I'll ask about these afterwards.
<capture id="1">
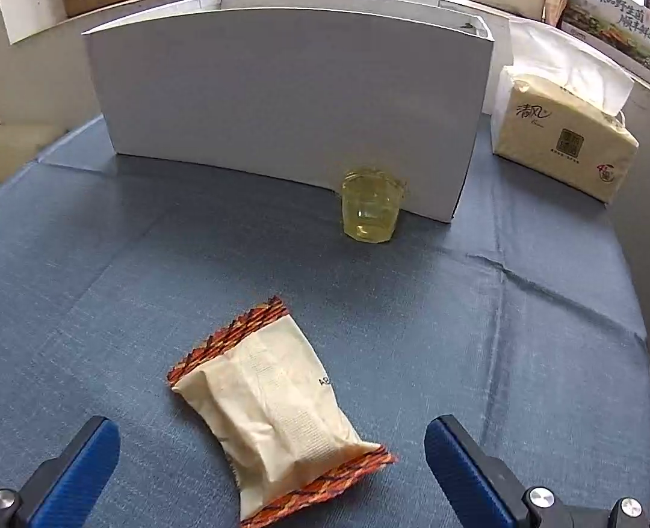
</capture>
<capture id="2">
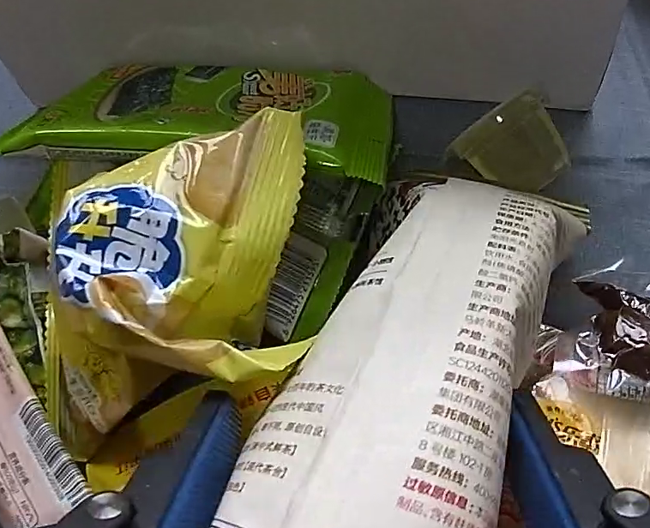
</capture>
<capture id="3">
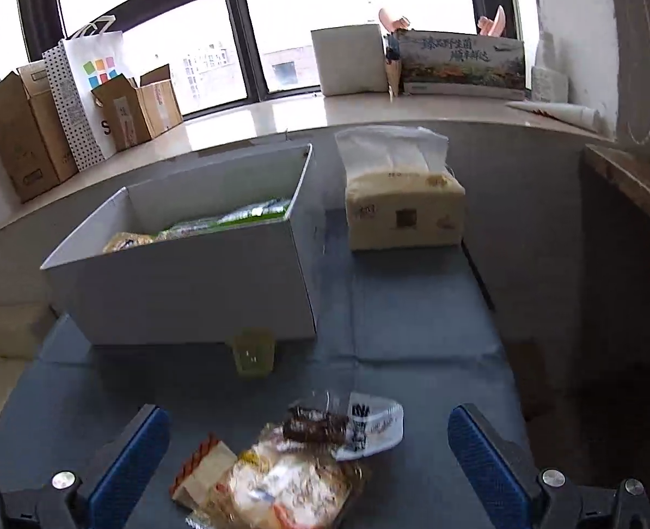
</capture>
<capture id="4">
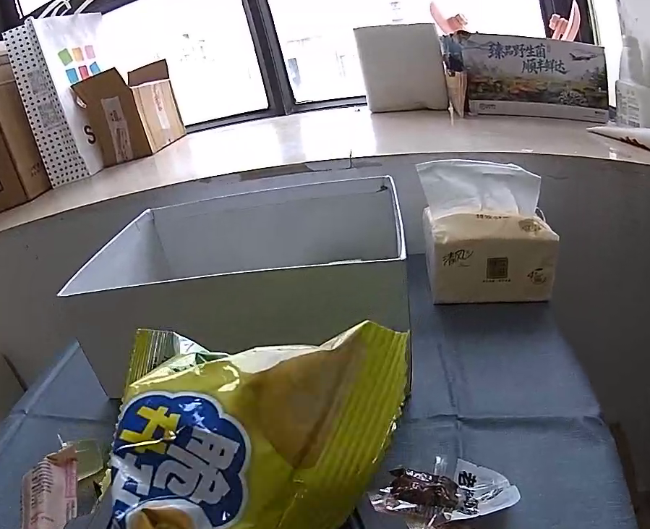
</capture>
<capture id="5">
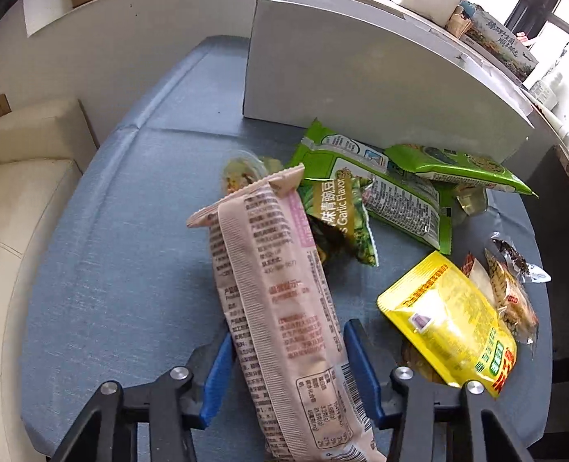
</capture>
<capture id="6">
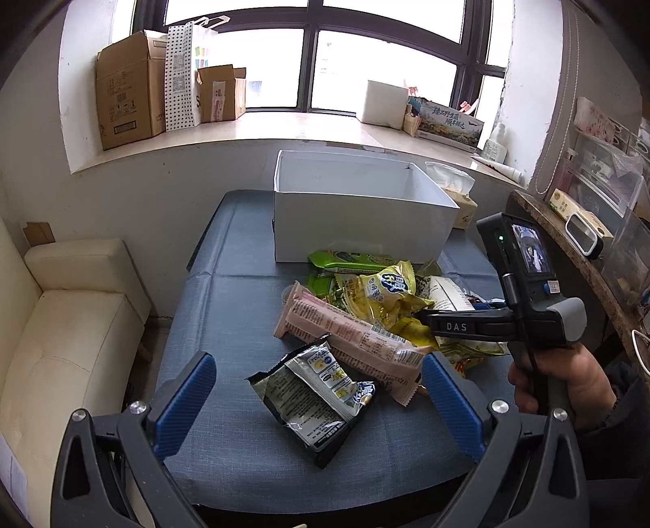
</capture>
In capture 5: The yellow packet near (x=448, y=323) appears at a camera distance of 12.4 centimetres.
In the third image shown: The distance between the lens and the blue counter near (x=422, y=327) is 28.9 centimetres.
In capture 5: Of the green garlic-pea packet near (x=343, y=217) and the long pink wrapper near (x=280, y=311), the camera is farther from the green garlic-pea packet.
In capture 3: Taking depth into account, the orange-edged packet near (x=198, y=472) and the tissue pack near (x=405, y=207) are 32.1 centimetres apart.
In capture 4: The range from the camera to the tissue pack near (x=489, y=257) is 42.4 centimetres.
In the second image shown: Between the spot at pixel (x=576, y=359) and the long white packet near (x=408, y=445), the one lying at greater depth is the spot at pixel (x=576, y=359).
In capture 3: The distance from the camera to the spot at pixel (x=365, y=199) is 35.9 centimetres.
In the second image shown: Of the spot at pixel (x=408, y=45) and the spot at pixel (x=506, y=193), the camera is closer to the spot at pixel (x=506, y=193).
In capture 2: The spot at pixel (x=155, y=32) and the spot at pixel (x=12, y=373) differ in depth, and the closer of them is the spot at pixel (x=12, y=373).
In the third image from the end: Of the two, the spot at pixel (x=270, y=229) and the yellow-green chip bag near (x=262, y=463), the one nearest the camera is the yellow-green chip bag near (x=262, y=463).
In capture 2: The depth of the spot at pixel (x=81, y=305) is 11.8 centimetres.
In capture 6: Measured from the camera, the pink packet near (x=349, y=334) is 25.4 centimetres away.
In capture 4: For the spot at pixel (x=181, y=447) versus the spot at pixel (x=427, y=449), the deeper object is the spot at pixel (x=427, y=449).
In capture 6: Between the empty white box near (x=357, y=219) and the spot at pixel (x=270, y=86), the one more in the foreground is the empty white box near (x=357, y=219).
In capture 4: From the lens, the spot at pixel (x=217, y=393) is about 9.0 centimetres away.
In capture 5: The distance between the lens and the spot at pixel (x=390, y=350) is 14.3 centimetres.
